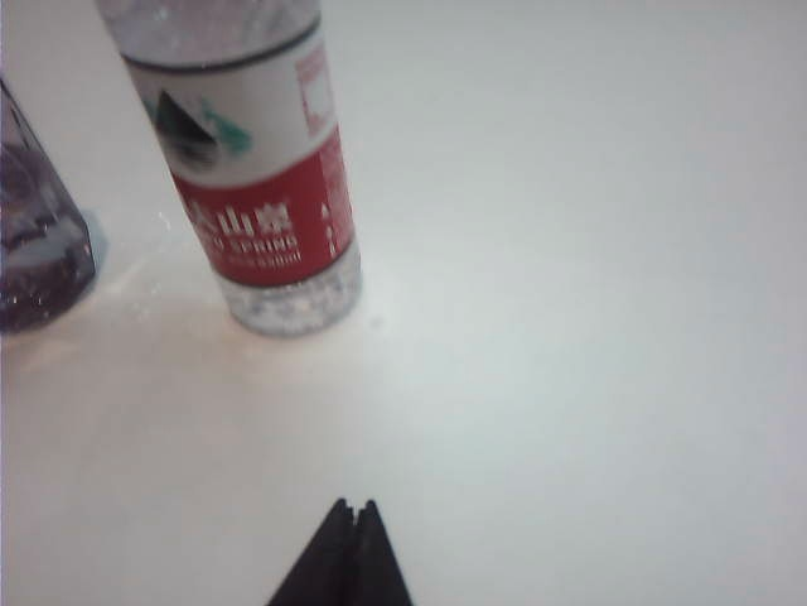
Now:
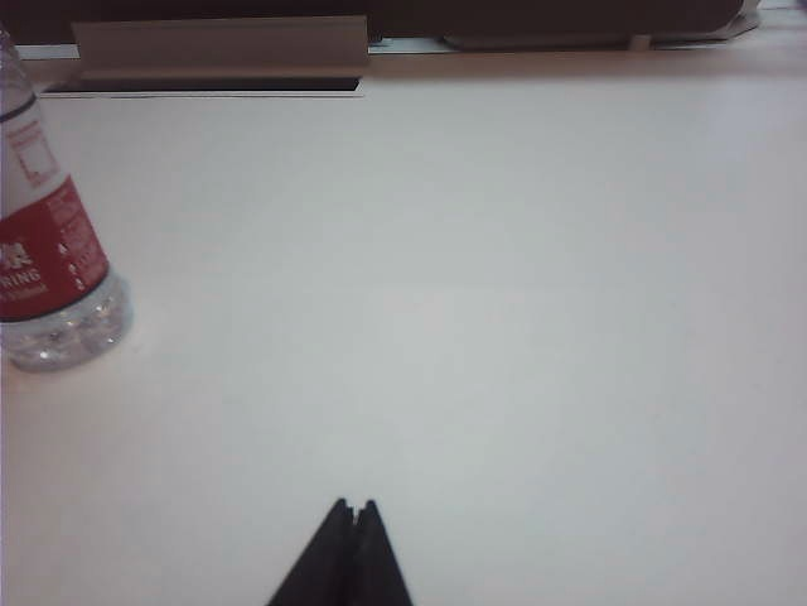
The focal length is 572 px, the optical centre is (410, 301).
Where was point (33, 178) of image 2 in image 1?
[312, 122]
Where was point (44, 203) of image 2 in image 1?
[318, 155]
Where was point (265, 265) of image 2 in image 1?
[507, 227]
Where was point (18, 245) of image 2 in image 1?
[281, 205]
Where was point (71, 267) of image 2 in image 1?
[328, 229]
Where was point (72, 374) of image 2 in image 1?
[305, 346]
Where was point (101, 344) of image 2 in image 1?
[336, 313]
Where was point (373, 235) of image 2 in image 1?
[638, 201]
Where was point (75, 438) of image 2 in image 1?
[323, 439]
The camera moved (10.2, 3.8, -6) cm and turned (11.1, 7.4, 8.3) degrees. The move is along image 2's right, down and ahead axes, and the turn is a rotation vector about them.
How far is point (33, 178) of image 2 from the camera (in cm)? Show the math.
Same point in image 1: (312, 122)
Lens distortion: small
Corrected for the turn = (312, 122) rotated by (-11.1, -7.4, -8.3) degrees = (222, 255)
Disparity in x = 222 - 33 = 189 px
Pixels from centre = 222 - 410 = -188 px
Depth = (focal length × move right - pixels from centre × move ahead) / disparity = (572 × 10.2 - (-188) × (-6)) / 189 = (5834.4 - 1128) / 189 = 4706.4 / 189 = 24.9 cm
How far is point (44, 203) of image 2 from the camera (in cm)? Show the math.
Same point in image 1: (318, 155)
Lens distortion: small
Corrected for the turn = (318, 155) rotated by (-11.1, -7.4, -8.3) degrees = (231, 286)
Disparity in x = 231 - 44 = 187 px
Pixels from centre = 231 - 410 = -179 px
Depth = (focal length × move right - pixels from centre × move ahead) / disparity = (572 × 10.2 - (-179) × (-6)) / 187 = (5834.4 - 1074) / 187 = 4760.4 / 187 = 25.5 cm
